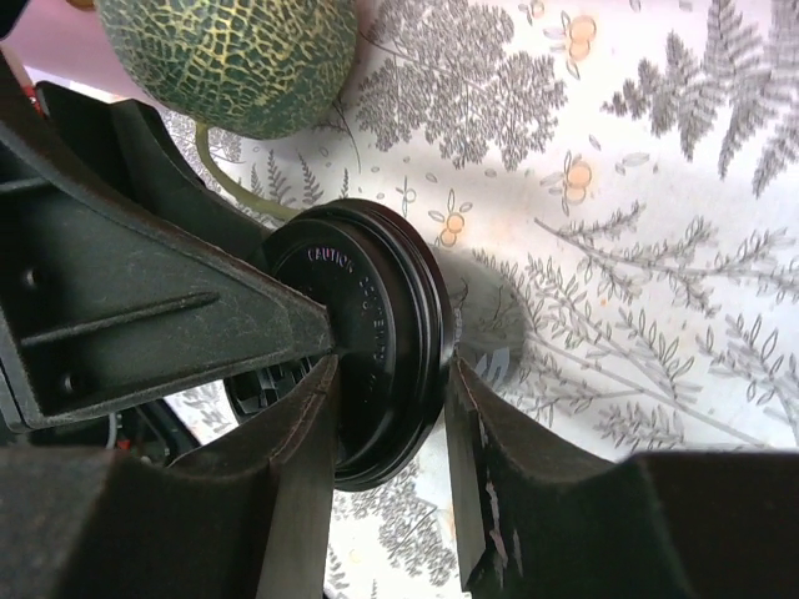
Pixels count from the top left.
The netted green melon is positioned to the gripper's left.
